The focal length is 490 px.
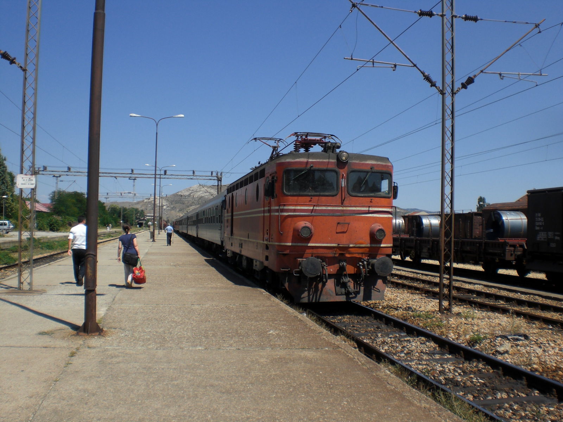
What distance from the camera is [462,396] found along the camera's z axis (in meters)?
5.34

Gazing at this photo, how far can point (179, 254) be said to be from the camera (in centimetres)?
2423

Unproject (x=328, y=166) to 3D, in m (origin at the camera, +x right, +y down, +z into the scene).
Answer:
(0.95, -0.90, 9.80)

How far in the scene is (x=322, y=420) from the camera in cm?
398

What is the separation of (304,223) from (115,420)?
5994mm

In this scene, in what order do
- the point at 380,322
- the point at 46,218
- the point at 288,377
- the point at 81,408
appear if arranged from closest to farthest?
the point at 81,408
the point at 288,377
the point at 380,322
the point at 46,218

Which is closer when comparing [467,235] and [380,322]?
[380,322]

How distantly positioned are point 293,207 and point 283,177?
2.10ft

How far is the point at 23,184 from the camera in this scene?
10000mm

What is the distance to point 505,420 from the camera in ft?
14.9

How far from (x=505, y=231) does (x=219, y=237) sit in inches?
442

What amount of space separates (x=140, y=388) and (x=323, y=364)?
2051mm

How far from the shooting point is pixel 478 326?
8891 millimetres

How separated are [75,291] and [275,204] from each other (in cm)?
473

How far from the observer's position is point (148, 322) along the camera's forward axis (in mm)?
7504

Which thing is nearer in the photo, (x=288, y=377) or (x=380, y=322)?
(x=288, y=377)

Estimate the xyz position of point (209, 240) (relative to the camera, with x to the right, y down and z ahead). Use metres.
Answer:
(-3.68, 1.48, 24.77)

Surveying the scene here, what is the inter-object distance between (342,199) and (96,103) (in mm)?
5036

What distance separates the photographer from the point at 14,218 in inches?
3041

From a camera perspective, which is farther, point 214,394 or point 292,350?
point 292,350

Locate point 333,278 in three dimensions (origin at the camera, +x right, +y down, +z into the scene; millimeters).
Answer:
(1016, 1319, 9523)

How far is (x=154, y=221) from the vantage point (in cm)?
3900

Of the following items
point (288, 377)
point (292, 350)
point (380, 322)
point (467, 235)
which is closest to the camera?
point (288, 377)
